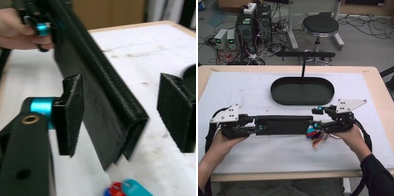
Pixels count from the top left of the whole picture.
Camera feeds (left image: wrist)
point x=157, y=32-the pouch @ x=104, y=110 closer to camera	The pouch @ x=104, y=110.
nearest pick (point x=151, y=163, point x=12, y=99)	Point x=151, y=163.
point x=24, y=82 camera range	14.1 in.
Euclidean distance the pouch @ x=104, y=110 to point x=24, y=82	10.6 in.
